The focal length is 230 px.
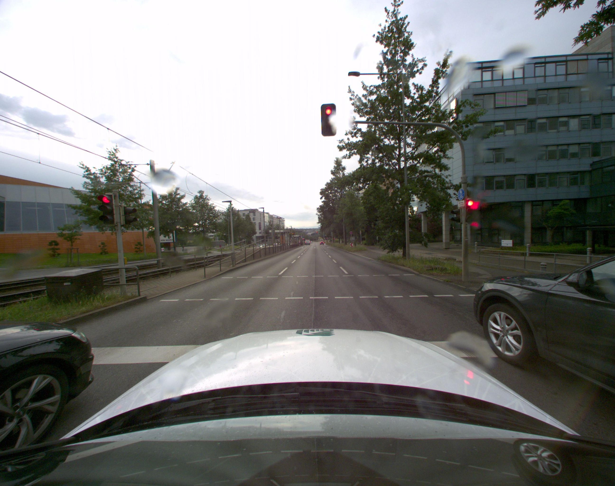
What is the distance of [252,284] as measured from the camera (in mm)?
8775

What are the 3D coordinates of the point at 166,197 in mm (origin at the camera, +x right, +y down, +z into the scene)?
(-26189, -7921, 41510)

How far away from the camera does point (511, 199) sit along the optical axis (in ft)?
95.3

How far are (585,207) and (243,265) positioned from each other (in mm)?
42001

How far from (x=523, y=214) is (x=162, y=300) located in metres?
39.2

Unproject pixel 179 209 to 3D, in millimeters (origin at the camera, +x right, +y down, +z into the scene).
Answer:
(-24169, -5793, 42217)

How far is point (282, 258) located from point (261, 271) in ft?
30.7

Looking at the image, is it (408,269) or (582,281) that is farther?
(408,269)

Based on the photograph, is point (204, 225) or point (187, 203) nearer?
point (187, 203)

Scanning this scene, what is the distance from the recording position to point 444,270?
10970mm

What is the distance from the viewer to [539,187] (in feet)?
94.2

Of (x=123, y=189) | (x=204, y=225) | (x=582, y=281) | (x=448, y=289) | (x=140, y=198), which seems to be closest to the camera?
(x=582, y=281)

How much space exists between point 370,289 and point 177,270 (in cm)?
1226

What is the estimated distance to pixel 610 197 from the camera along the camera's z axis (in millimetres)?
28848

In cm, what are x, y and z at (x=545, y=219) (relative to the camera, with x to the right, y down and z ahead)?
(3002, -283, 2952)

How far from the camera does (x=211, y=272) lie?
1199cm

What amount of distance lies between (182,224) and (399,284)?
42.1 m

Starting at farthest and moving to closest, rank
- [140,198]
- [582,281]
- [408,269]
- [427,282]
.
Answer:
1. [140,198]
2. [408,269]
3. [427,282]
4. [582,281]

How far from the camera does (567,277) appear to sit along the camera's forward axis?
2.08 metres

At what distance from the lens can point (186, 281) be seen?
375 inches

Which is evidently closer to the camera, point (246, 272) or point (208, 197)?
point (246, 272)

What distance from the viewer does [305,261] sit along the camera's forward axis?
62.2 ft

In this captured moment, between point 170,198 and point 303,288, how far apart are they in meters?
41.2
